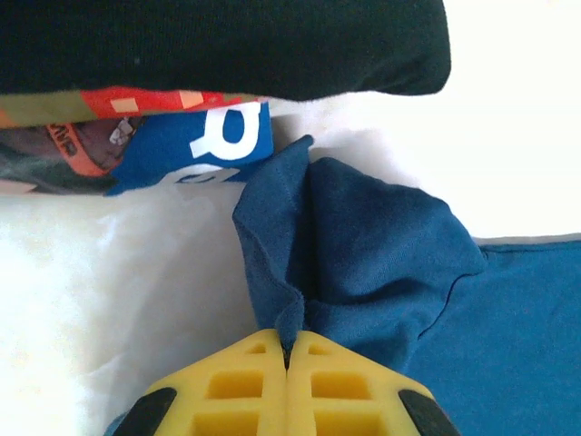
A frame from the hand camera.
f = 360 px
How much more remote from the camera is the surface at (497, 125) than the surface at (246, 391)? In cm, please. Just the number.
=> 12.2
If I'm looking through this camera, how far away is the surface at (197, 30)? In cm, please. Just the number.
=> 7.9
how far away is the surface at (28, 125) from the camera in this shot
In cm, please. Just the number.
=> 11.1
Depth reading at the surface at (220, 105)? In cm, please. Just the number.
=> 12.7
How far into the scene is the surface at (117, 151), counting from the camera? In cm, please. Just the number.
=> 12.6
